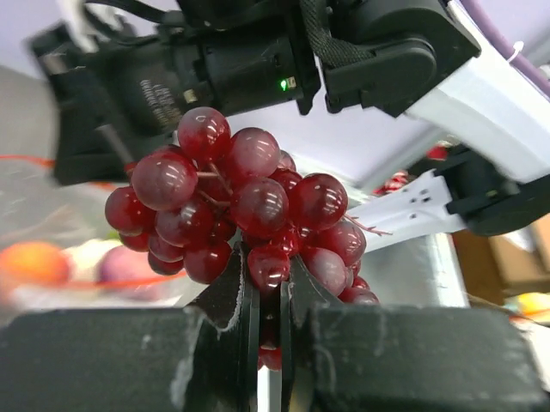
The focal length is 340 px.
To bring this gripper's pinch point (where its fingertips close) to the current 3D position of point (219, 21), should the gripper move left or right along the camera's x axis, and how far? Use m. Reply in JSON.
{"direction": "left", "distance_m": 0.023}

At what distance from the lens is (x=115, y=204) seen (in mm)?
134

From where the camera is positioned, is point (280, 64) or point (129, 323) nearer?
point (129, 323)

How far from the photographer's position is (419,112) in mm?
219

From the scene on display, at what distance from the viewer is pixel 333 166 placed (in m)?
0.797

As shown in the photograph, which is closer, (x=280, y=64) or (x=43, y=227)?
(x=280, y=64)

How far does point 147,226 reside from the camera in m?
0.138

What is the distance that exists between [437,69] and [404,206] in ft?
0.757

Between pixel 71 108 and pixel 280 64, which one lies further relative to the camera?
pixel 71 108

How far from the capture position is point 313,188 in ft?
0.384

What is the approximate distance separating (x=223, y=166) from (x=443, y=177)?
1.052 feet

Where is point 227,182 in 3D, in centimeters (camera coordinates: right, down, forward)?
(-1.8, -1.0, 12.8)

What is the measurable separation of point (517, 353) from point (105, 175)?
10.97 inches

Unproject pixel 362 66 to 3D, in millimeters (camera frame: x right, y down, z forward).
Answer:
(42, -69, 164)

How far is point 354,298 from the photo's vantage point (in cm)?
13.0

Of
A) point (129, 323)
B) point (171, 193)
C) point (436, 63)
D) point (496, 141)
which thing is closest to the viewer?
point (129, 323)

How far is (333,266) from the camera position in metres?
0.127

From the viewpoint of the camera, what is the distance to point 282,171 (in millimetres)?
131

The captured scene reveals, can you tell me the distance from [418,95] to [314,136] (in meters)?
0.536

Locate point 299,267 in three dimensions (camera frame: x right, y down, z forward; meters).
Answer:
(0.008, 0.019, 0.110)

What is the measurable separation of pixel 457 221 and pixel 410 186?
0.067 metres

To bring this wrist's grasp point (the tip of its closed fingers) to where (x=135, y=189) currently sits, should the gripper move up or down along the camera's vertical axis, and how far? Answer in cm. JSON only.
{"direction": "up", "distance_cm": 2.5}

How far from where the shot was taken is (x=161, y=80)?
0.191 m

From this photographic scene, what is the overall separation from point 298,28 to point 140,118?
105 mm

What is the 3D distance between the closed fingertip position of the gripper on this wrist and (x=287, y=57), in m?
0.102

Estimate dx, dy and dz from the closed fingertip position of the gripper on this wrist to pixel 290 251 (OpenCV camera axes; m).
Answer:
(0.008, -0.003, -0.032)

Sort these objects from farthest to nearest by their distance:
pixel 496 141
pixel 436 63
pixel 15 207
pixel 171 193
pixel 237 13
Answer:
pixel 15 207 → pixel 496 141 → pixel 436 63 → pixel 237 13 → pixel 171 193
